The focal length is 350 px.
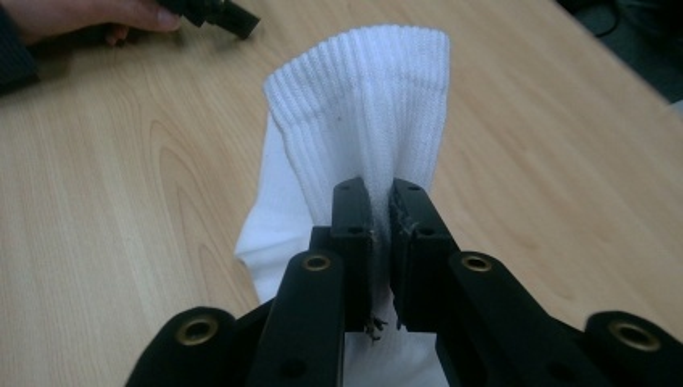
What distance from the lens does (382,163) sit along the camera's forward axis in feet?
0.370

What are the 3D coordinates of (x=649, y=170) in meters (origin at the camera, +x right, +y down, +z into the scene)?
(0.290, -0.022, 0.326)

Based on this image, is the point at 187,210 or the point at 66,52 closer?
the point at 187,210

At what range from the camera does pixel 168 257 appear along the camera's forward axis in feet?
0.779

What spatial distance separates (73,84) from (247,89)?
0.141m

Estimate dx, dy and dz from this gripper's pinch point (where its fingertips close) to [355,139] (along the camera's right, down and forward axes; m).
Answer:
(-0.004, -0.025, 0.008)

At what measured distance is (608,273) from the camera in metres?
0.273

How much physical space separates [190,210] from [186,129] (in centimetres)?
7.2

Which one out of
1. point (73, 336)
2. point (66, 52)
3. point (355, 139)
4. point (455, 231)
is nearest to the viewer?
point (355, 139)

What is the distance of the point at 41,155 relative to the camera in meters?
0.258

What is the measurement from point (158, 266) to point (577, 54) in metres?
0.466

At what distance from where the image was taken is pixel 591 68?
15.02 inches

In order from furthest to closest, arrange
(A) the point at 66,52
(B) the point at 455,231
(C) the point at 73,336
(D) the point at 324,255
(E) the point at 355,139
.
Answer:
(A) the point at 66,52 → (B) the point at 455,231 → (C) the point at 73,336 → (E) the point at 355,139 → (D) the point at 324,255

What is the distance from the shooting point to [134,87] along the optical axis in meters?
0.295

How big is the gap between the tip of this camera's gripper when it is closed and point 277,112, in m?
0.056

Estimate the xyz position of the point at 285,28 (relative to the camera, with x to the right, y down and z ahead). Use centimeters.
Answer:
(-5.5, -16.5, 35.0)

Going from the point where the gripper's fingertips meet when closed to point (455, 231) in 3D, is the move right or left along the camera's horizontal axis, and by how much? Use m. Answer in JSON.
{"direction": "right", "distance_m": 0.080}

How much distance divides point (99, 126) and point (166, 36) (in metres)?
0.111

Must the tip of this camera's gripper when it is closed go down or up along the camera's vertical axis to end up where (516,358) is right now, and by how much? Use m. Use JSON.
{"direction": "down", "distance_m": 0.017}

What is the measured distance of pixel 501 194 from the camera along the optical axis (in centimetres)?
29.4

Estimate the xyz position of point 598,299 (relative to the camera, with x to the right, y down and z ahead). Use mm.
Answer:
(194, 80, 262)

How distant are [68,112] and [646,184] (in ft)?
1.645

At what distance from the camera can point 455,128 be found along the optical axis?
12.55 inches

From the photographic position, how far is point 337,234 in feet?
0.257

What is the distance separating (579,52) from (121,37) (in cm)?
47.1

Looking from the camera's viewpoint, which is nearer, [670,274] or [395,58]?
[395,58]
